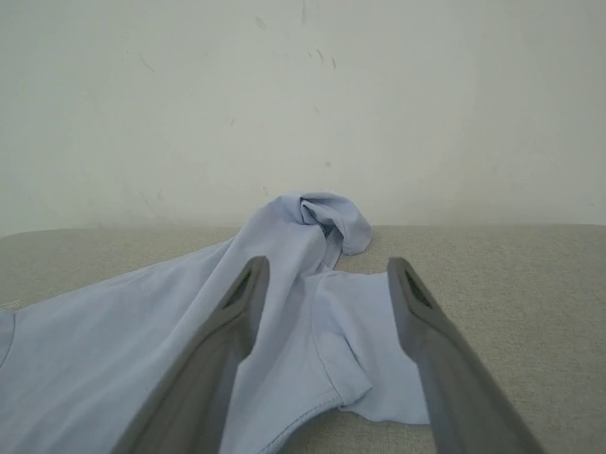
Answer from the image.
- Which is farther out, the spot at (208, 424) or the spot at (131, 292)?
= spot at (131, 292)
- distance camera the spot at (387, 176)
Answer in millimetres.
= 525
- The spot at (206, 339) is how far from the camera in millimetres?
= 77
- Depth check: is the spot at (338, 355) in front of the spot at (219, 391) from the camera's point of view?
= no
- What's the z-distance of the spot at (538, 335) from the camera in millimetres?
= 235
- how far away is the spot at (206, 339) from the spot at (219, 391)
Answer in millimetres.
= 12
